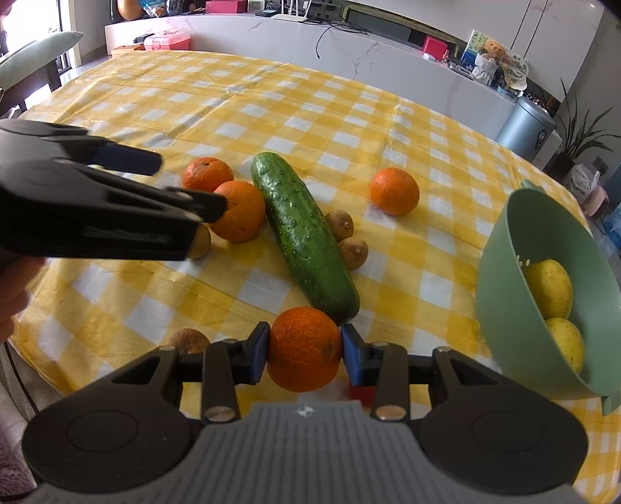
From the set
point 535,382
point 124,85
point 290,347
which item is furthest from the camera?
point 124,85

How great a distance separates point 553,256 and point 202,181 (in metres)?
0.35

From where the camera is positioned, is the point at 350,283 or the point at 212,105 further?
the point at 212,105

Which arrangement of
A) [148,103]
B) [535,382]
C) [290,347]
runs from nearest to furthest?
[290,347] < [535,382] < [148,103]

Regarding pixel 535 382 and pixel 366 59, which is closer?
pixel 535 382

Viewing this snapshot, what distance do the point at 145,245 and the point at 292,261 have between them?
102 mm

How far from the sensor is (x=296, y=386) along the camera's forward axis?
121 mm

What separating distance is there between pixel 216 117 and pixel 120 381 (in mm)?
335

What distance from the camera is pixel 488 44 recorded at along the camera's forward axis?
106.6 centimetres

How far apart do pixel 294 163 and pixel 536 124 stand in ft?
4.77

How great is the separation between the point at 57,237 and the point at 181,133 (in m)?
0.27

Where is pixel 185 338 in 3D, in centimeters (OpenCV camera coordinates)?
(-6.9, 4.5, 15.3)

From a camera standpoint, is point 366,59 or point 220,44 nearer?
point 366,59

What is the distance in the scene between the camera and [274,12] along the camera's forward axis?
1307mm

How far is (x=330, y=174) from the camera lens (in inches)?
11.07

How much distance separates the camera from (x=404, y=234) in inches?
9.76

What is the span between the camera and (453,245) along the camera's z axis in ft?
0.83

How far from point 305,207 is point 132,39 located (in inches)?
97.30

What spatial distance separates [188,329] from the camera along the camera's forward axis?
16.0 cm

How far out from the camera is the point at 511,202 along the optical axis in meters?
0.19

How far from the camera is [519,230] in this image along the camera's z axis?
0.23 metres

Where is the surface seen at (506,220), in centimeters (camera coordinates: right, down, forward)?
(13.7, -2.7, 16.3)

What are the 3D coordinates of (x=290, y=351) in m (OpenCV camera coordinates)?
(-0.006, 0.038, 0.118)
